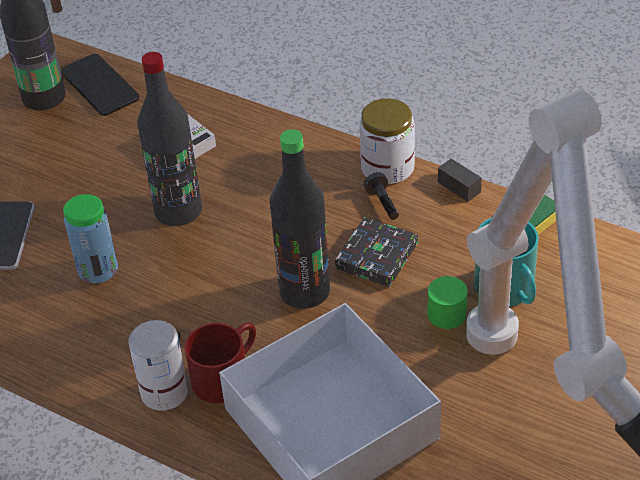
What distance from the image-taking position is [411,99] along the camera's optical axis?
353.6cm

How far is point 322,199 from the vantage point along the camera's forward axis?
6.191ft

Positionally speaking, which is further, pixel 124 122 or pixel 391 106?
pixel 124 122

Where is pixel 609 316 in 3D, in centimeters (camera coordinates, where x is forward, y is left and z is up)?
(196.1, -41.6, -11.0)

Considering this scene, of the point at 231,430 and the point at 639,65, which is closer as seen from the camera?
the point at 231,430

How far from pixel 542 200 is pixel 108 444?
3.819 feet

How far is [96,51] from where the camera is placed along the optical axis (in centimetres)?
246.0

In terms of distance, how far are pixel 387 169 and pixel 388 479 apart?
55.8 centimetres

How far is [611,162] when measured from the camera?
3331 millimetres

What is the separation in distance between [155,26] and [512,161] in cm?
111.6

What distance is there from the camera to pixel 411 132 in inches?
83.56

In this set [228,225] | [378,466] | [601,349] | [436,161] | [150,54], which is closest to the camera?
[601,349]

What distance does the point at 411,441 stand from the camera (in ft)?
5.86

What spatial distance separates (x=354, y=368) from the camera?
1914mm

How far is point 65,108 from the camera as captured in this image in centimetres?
235.2

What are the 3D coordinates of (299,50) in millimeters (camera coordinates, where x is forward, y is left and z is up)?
(3704, 56, 514)

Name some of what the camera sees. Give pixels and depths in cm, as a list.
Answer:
- jar (387, 139): 210.6 cm
- mug (213, 352): 192.6 cm

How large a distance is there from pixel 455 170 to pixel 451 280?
0.25 metres
